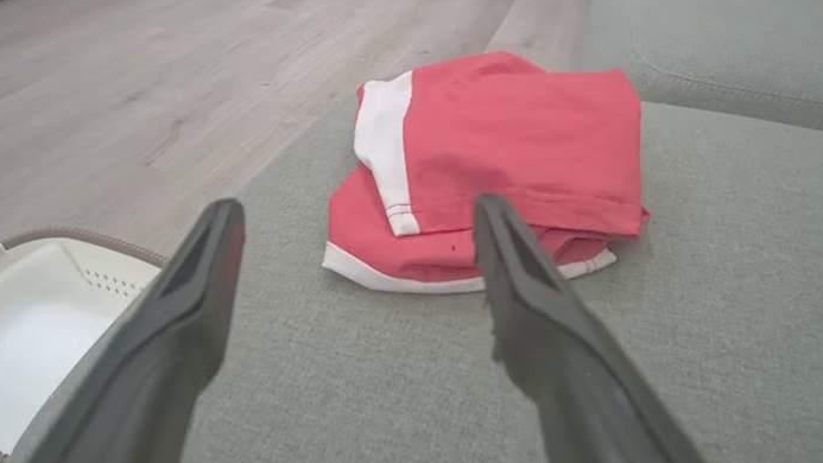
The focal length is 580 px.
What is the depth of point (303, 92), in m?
1.360
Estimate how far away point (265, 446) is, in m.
0.236
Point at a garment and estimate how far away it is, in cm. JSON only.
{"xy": [483, 125], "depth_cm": 33.6}
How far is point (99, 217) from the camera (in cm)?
95.4
